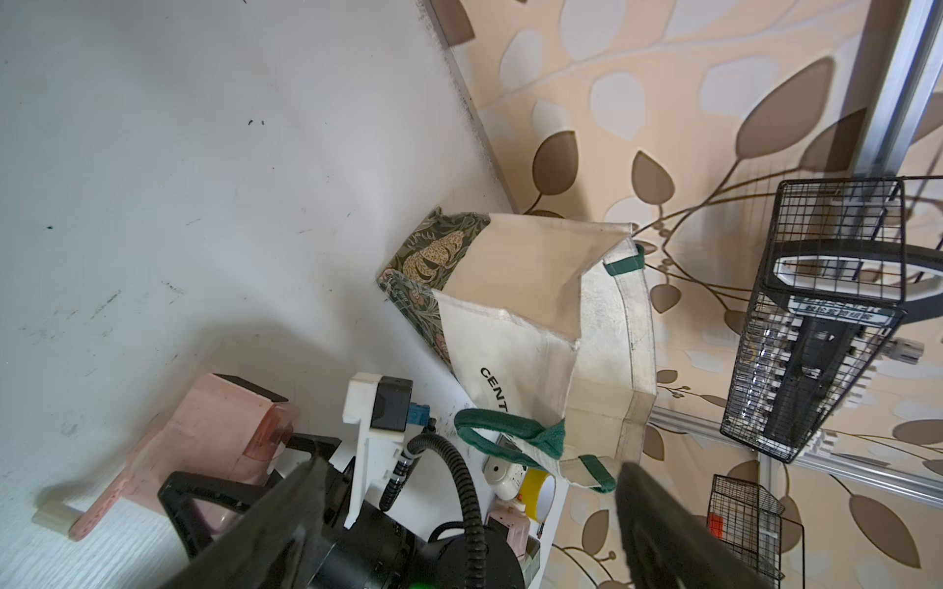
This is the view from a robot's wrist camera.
- the bag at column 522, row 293 axial distance ahead of gripper (millimetres): 184
- side shift to align with the bag (millimetres; use signs: + is left): -44
